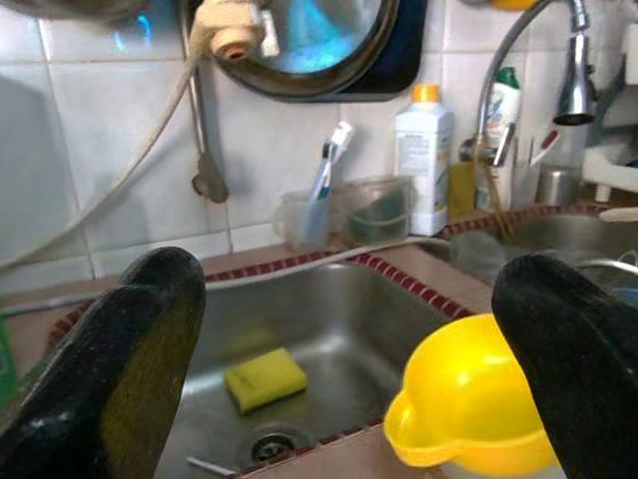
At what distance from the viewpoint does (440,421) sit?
0.298 m

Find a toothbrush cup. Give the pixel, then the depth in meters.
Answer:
(311, 206), 0.665 meters

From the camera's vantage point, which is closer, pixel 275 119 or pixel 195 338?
pixel 195 338

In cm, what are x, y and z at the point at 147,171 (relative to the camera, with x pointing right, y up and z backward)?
(-22.6, 9.0, -61.5)

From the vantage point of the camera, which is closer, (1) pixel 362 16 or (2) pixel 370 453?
(2) pixel 370 453

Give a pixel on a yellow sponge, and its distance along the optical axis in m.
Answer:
(268, 377), 0.626 m

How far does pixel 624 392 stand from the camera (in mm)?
64

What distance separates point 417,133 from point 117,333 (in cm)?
66.7

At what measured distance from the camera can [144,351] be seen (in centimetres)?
7.0

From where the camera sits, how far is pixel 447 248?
717mm

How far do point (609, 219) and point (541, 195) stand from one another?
0.131 metres

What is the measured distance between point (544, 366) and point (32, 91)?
2.025 ft

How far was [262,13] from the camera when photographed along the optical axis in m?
0.435

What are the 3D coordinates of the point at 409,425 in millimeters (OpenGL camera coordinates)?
(57, -118, -294)

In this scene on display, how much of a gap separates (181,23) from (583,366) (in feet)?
1.972

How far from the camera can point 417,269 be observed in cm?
61.9

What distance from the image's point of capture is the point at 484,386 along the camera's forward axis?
32.3cm

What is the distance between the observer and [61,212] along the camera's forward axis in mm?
584
